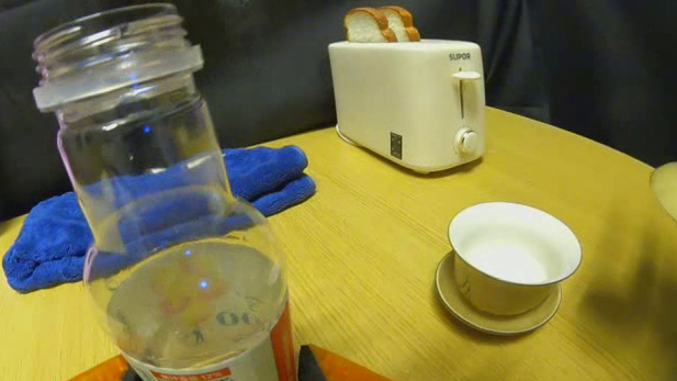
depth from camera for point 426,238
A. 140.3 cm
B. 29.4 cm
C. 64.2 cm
B.
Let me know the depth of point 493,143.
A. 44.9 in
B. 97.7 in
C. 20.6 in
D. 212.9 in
C.
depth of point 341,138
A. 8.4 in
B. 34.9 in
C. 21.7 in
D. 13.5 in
C.
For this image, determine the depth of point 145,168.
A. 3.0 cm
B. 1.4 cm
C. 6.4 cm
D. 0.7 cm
C.
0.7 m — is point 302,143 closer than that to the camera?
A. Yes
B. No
A.
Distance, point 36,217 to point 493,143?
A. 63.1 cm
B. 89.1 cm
A.
